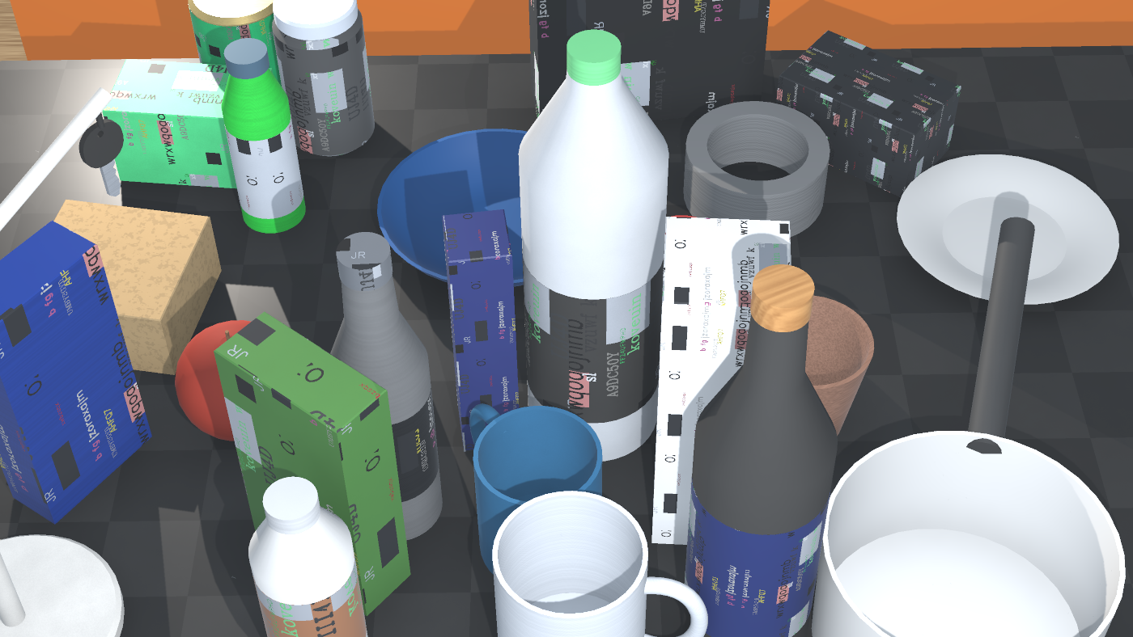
Operator: Distance of the bottle at pixel 305,566 from the lens?
Robot: Approximately 962 mm.
Operator: Looking at this photo, what's the depth of point 324,217?
Robot: Approximately 1324 mm.
Operator: Is point 1071,622 further away from the camera than point 1041,116? (Y/N)
Robot: N.
Operator: Give the depth of the box at pixel 62,374 relative to the camera.
Robot: Approximately 1068 mm.
